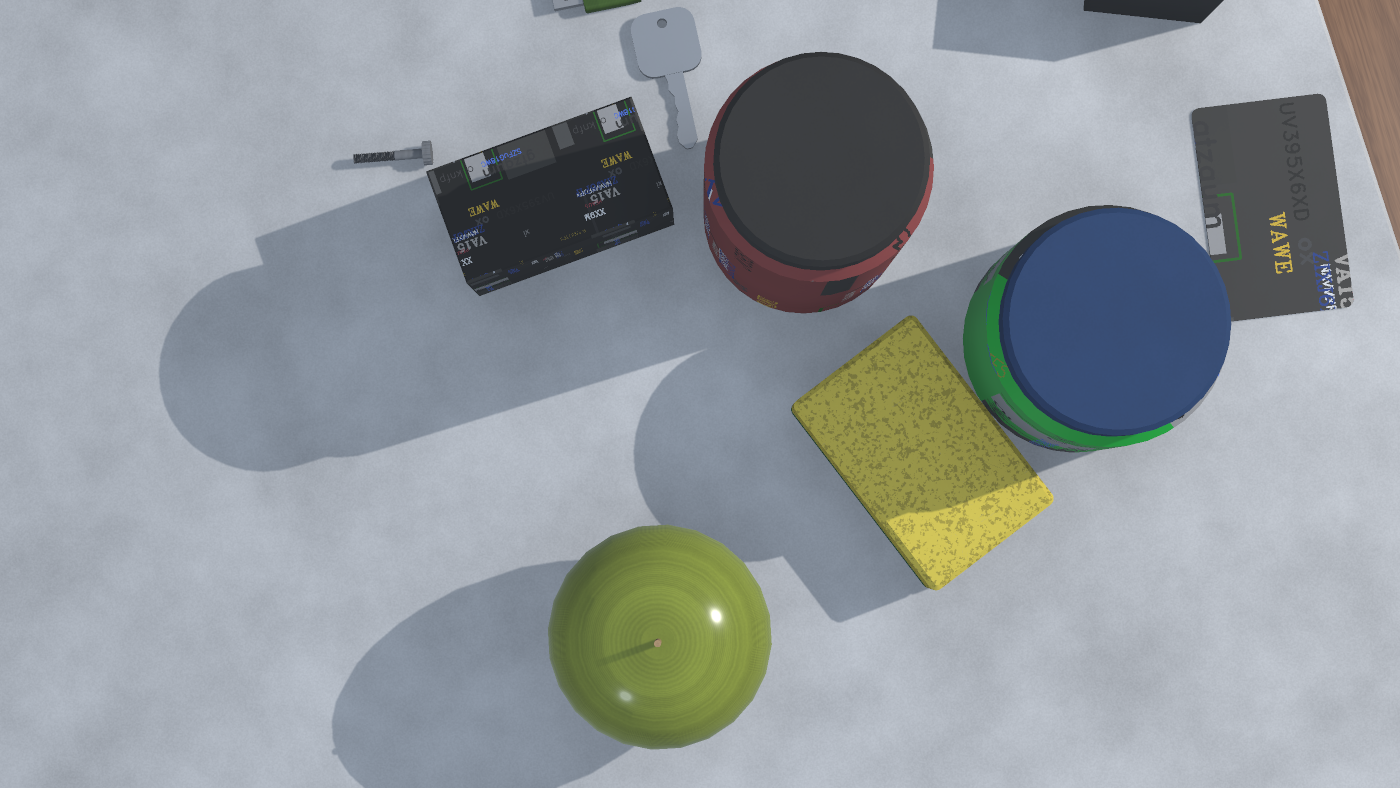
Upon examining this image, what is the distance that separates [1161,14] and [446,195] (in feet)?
0.956

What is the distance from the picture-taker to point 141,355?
0.888m

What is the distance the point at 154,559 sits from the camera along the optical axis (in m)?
0.883

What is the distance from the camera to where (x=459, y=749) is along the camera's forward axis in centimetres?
87.9

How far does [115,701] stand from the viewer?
880mm

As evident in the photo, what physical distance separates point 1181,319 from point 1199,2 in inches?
5.73

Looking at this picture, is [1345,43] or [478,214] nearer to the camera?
[478,214]

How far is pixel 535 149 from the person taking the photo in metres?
0.841

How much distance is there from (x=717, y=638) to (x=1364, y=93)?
1056 mm

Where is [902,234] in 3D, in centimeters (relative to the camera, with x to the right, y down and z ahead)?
(6.9, -5.4, 76.1)

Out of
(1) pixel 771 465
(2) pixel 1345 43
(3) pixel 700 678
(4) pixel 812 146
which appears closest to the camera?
(4) pixel 812 146

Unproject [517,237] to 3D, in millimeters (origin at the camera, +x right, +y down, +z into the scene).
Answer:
(-68, -59, 840)

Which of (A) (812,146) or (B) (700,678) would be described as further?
(B) (700,678)

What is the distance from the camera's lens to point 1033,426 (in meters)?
0.822

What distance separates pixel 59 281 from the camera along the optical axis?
0.889 m

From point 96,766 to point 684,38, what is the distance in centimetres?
36.8

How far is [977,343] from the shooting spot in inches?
32.98
